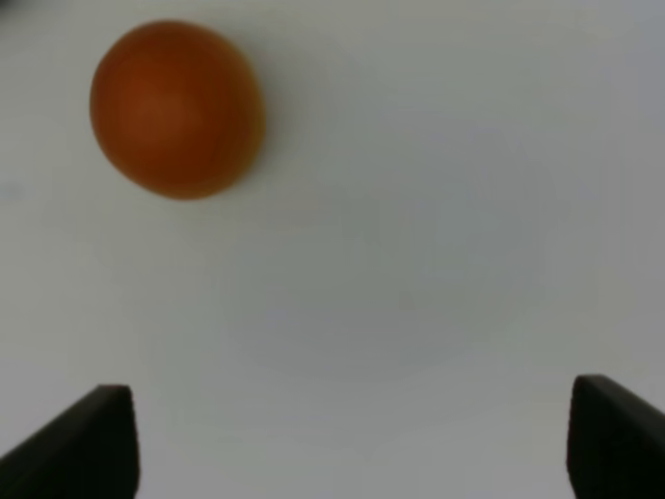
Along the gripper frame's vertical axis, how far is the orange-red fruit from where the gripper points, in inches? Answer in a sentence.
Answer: Jog 1.5in up.
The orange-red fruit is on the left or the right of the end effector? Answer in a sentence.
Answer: It's left for the orange-red fruit.
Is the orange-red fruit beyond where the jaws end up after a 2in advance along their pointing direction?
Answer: yes
